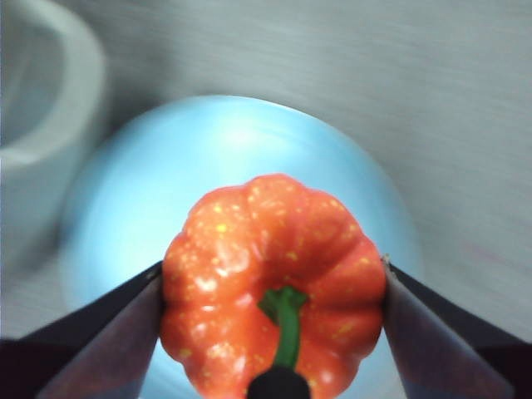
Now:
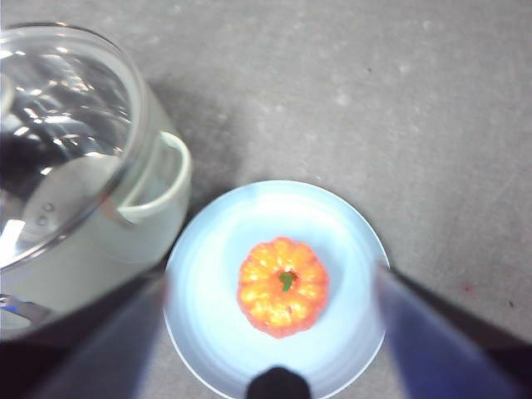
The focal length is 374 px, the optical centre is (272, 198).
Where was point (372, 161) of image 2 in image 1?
[377, 81]
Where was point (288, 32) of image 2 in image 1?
out of view
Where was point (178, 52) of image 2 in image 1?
out of view
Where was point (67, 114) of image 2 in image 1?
out of view
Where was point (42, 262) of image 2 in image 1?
out of view
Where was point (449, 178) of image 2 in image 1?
[470, 111]
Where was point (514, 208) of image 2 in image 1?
out of view
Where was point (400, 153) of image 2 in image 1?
[412, 72]
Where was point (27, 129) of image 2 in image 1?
out of view
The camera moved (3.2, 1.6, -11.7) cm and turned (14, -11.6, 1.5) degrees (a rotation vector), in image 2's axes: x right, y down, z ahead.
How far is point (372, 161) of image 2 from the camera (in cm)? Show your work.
Same point in image 1: (377, 81)
Lens distortion: small
With the camera's turn undone = (377, 81) rotated by (-14, 11.6, -1.5) degrees = (456, 167)
Parallax in x = 456 − 372 = 84 px
Pixels from centre = 456 − 272 = 184 px
Depth = (focal length × move right − pixels from centre × move ahead) / parallax = (374 × 3.2 − 184 × (-11.7)) / 84 = (1196.8 − (-2152.8)) / 84 = 3349.6 / 84 = 39.9 cm
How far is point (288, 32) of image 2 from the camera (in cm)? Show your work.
Same point in image 1: out of view, so can't triangulate
Estimated depth ≈ 50.0 cm
